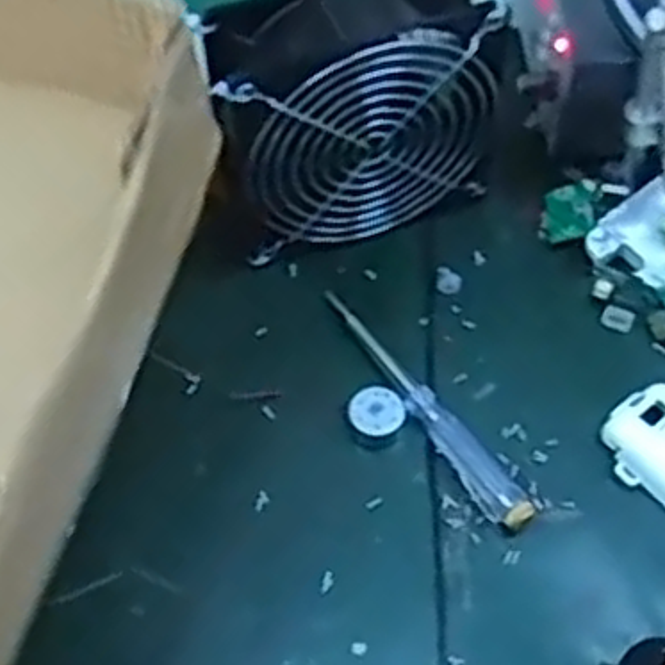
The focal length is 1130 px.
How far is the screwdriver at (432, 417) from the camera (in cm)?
49.9
